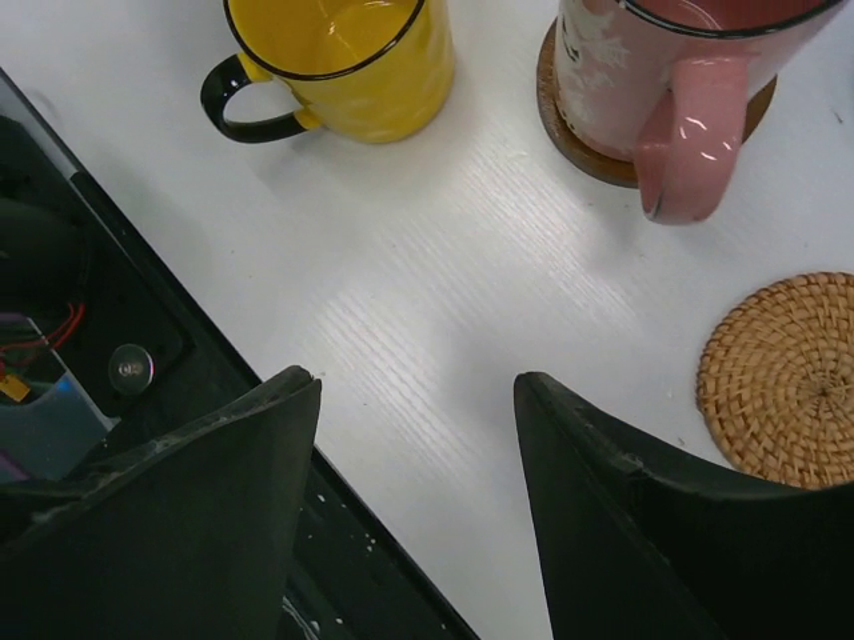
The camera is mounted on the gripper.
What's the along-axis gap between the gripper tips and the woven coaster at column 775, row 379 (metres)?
0.052

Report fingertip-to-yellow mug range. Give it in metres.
0.127

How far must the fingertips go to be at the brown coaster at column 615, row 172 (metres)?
0.165

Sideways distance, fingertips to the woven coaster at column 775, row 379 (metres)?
right by 0.167

